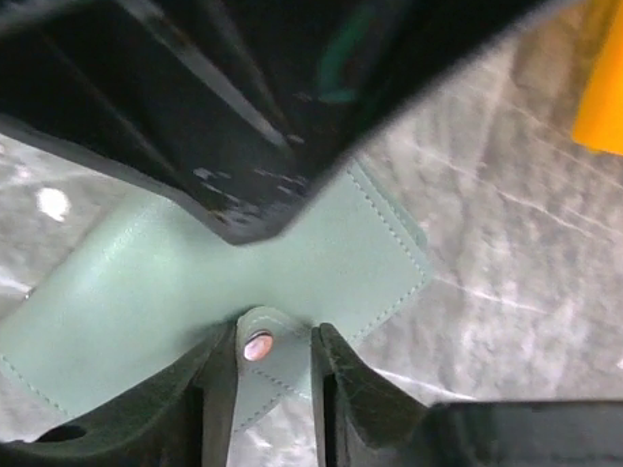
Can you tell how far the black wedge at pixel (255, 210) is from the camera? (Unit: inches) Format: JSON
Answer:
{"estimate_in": 4}
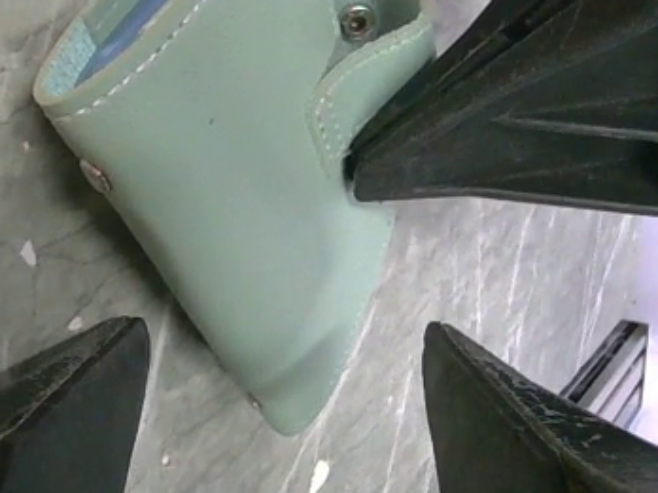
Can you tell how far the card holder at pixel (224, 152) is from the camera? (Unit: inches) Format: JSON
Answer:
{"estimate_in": 5}
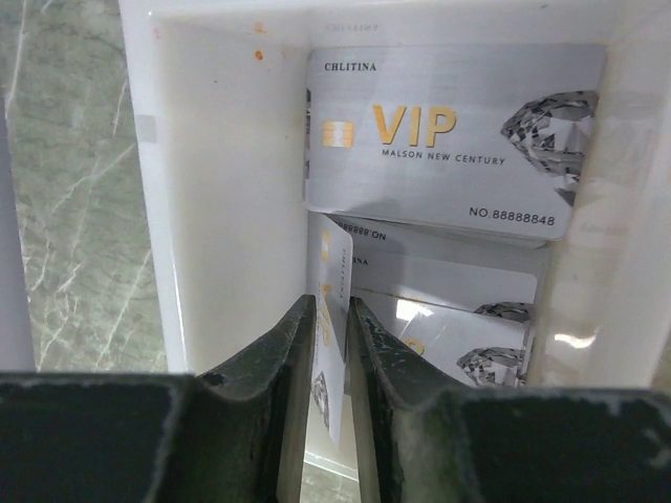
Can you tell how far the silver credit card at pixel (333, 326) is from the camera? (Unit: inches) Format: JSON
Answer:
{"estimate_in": 6}
